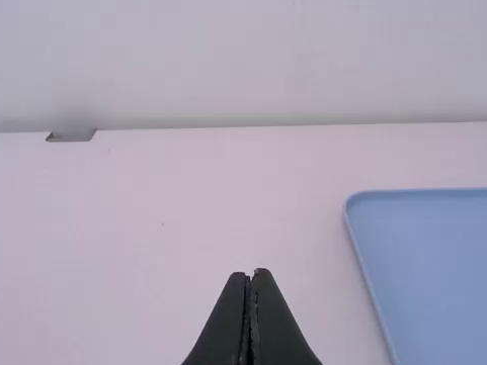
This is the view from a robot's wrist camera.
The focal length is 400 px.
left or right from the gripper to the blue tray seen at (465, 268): Right.
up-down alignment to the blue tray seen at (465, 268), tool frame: 17.3 centimetres down.
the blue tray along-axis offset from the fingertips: 19.4 centimetres.
